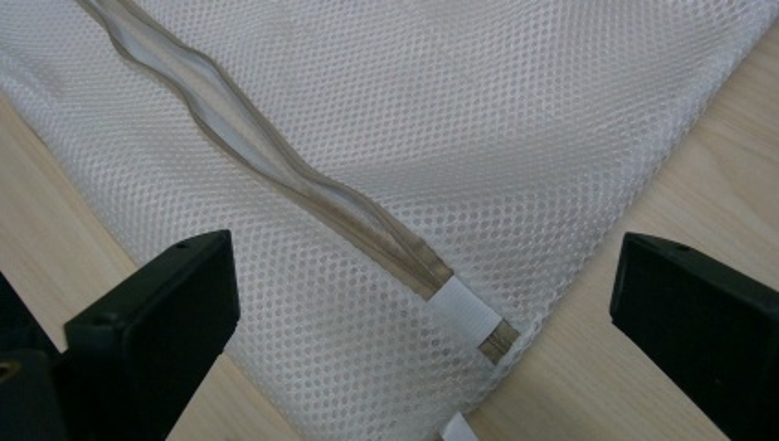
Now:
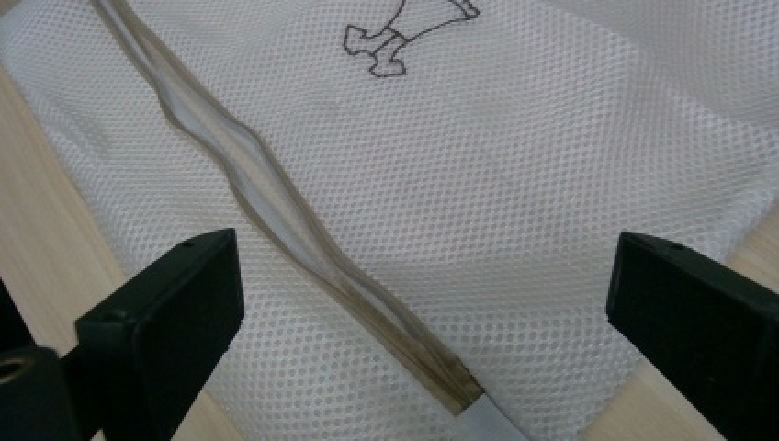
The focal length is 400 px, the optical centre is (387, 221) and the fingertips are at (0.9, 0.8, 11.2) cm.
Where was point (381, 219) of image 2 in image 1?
[343, 128]
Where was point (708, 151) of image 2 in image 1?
[669, 27]
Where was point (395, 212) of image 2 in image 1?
[357, 119]
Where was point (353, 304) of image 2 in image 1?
[320, 207]
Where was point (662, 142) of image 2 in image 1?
[622, 24]
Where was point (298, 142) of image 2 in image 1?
[255, 63]
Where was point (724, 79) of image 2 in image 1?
out of view
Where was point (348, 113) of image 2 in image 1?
[303, 31]
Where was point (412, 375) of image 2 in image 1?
[381, 267]
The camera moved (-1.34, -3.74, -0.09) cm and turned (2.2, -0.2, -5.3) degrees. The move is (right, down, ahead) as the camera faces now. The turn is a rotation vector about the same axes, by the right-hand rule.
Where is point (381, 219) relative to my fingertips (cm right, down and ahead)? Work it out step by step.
Match in image 1: (343, 128)
Lens distortion: small
Without the rotation = (343, 128) rotated by (-2.2, 0.2, 5.3) degrees = (353, 141)
Disparity in y = 141 - 219 = -78 px
Pixels from centre = 141 - 221 = -80 px
Depth = (focal length * move down - pixels from centre * move ahead) / disparity = (400 * (-3.74) - (-80) * (-0.09)) / (-78) = (-1496 - 7.2) / (-78) = -1503.2 / (-78) = 19.3 cm
Right of the camera = (x - centre x) * depth / focal length = (381 - 387) * 19.3 / 400 = -0.3 cm
Down from the camera = (y - centre y) * depth / focal length = (219 - 221) * 19.3 / 400 = -0.1 cm
From the fingertips = (right, down, depth) - fingertips = (-0.3, -0.1, 19.3) - (0.9, 0.8, 11.2) = (-1.2, -0.9, 8.1) cm
Is that point where the fingertips would close? no
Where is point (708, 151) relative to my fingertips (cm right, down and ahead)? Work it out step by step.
Match in image 1: (669, 27)
Lens distortion: small
Without the rotation = (669, 27) rotated by (-2.2, 0.2, 5.3) degrees = (682, 71)
Disparity in y = 71 - 151 = -80 px
Pixels from centre = 71 - 221 = -150 px
Depth = (focal length * move down - pixels from centre * move ahead) / disparity = (400 * (-3.74) - (-150) * (-0.09)) / (-80) = (-1496 - 13.5) / (-80) = -1509.5 / (-80) = 18.9 cm
Right of the camera: about 15.3 cm
Down from the camera: about -3.4 cm
From the fingertips = (right, down, depth) - fingertips = (15.3, -3.4, 18.9) - (0.9, 0.8, 11.2) = (14.4, -4.2, 7.7) cm
Is that point where the fingertips would close? no
